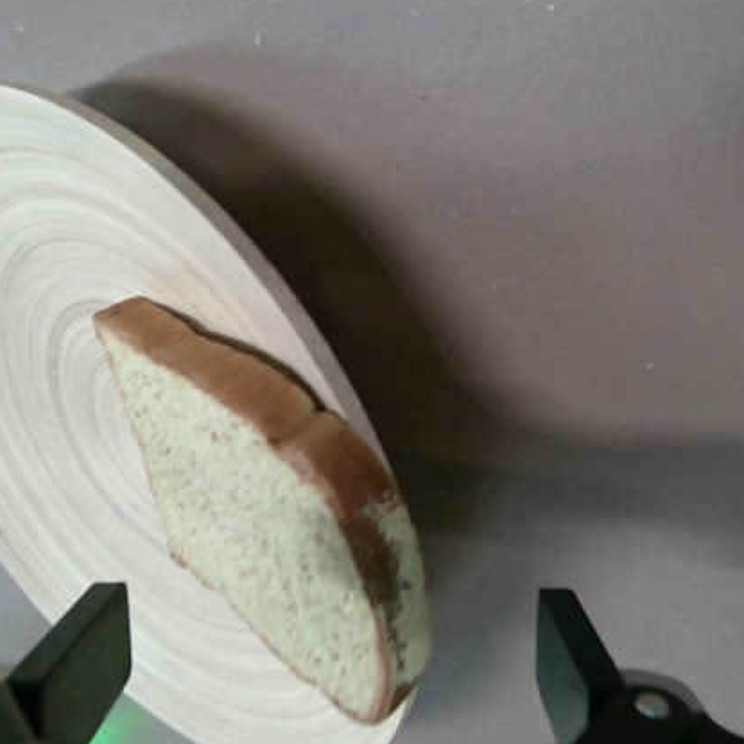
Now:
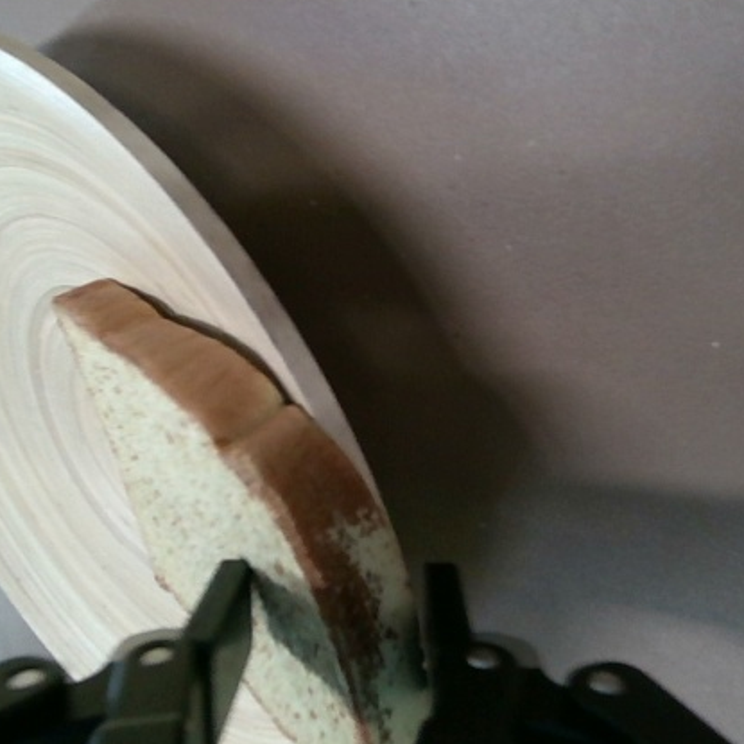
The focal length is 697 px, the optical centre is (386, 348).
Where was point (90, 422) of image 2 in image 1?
[105, 418]
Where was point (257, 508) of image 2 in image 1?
[305, 492]
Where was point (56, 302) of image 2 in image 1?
[97, 318]
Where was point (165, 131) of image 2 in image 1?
[197, 174]
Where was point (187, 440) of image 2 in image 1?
[236, 439]
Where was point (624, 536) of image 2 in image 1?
[579, 510]
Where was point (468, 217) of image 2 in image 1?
[462, 262]
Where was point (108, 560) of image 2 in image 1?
[115, 543]
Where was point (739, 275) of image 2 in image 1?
[666, 316]
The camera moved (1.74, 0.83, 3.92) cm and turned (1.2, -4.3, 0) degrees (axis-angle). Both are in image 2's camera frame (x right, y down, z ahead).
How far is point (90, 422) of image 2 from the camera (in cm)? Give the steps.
Match in image 1: (105, 418)
Lens distortion: small
Corrected for the turn = (105, 418) rotated by (-1.2, 4.3, 0) degrees = (164, 431)
Shift in x = 164 - 90 = 74 px
Pixels from centre = 164 - 386 = -222 px
Depth = (focal length × move right - pixels from centre × move ahead) / shift = (697 × 1.74 - (-222) × 3.92) / 74 = (1212.78 - (-870.24)) / 74 = 2083.02 / 74 = 28.1 cm
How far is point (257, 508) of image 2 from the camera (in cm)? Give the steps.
Match in image 1: (305, 492)
Lens distortion: small
Corrected for the turn = (305, 492) rotated by (-1.2, 4.3, 0) degrees = (357, 506)
Shift in x = 357 - 257 = 100 px
Pixels from centre = 357 - 386 = -29 px
Depth = (focal length × move right - pixels from centre × move ahead) / shift = (697 × 1.74 - (-29) × 3.92) / 100 = (1212.78 - (-113.68)) / 100 = 1326.46 / 100 = 13.3 cm
